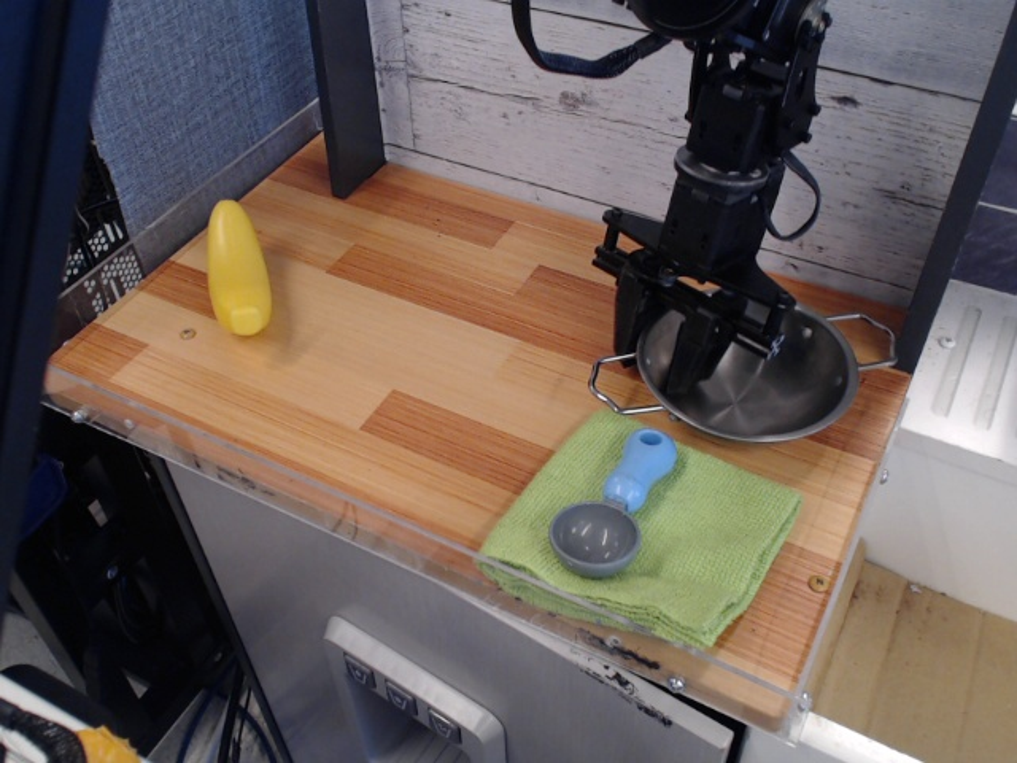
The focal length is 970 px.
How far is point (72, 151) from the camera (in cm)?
14.7
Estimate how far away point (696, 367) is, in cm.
44.6
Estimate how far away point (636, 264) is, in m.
0.453
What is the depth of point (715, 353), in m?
0.463
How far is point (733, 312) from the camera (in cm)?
43.5
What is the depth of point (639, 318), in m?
0.467
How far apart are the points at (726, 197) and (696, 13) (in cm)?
11.5
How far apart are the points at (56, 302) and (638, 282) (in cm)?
32.5
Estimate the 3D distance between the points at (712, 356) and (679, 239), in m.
0.066
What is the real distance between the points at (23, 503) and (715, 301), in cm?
32.6
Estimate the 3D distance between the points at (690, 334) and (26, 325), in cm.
32.8
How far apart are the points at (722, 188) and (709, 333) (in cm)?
6.6
